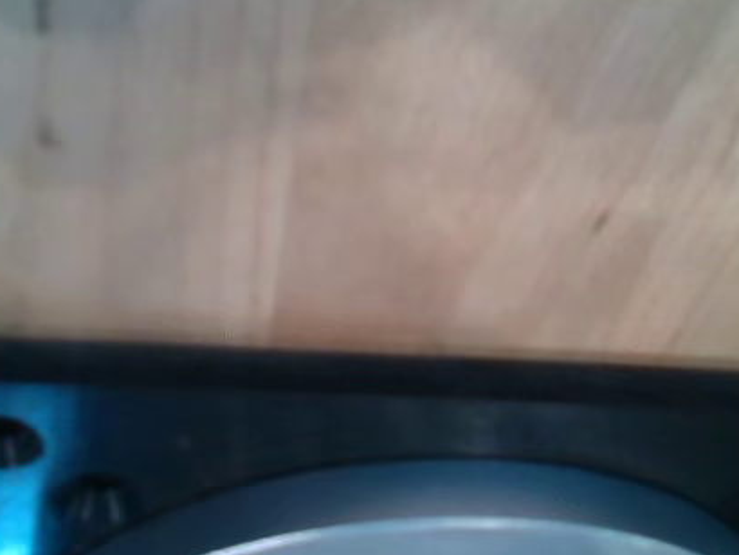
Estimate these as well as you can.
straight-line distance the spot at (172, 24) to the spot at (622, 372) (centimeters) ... 7.5
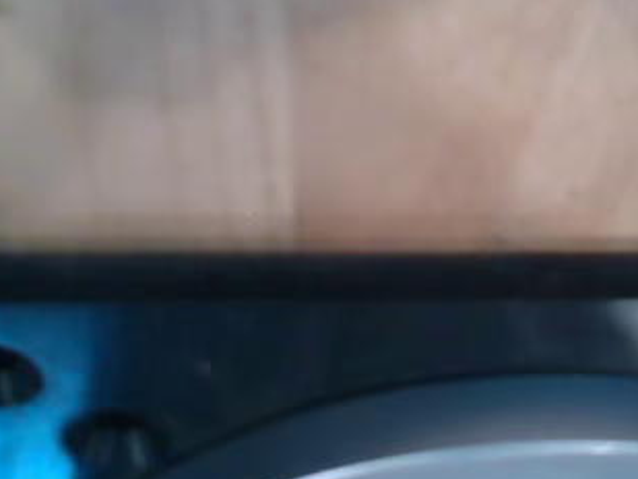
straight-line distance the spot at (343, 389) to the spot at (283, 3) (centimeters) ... 4.7
